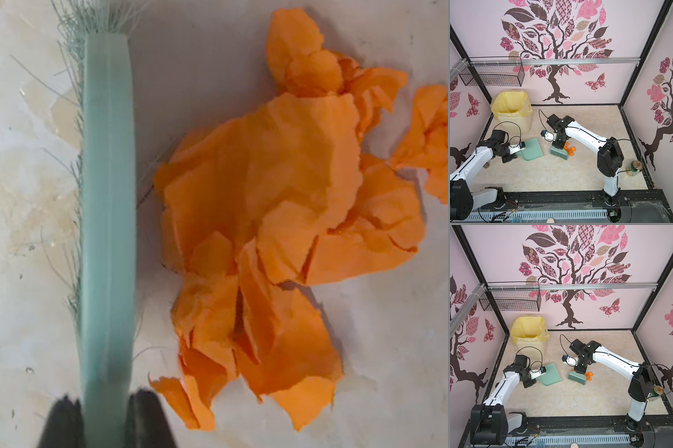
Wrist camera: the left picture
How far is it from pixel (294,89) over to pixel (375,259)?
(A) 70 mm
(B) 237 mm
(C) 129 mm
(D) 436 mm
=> A
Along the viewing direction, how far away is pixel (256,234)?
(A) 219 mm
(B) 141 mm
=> A
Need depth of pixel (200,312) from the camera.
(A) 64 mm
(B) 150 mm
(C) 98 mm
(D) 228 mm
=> D
